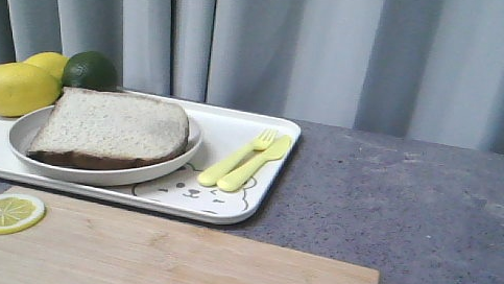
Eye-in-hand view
The estimated width of the bread at column 95, row 131 is 138 mm.
The estimated depth of the shallow round white plate at column 23, row 132 from the camera is 545 mm.
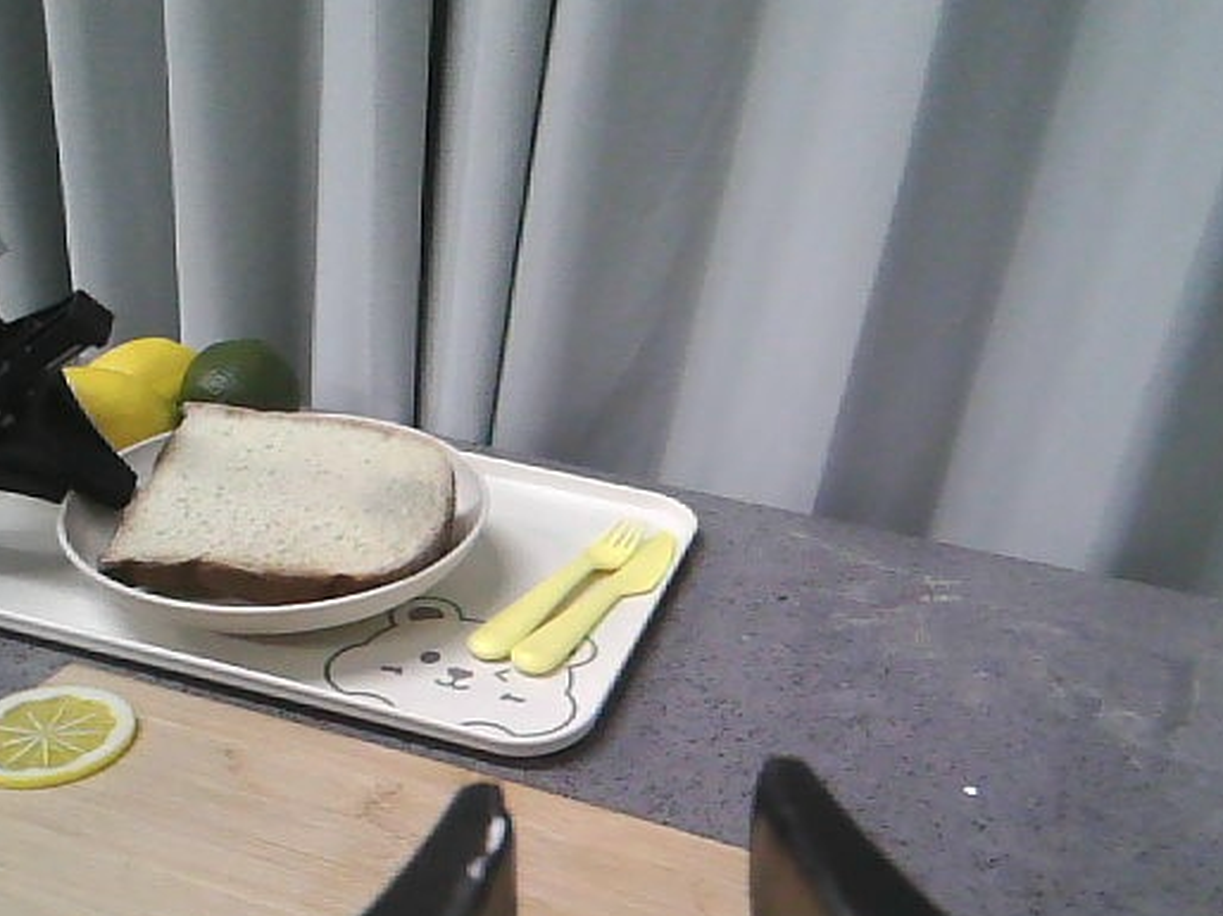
The estimated depth of the bread at column 272, row 507 from the camera is 543 mm.
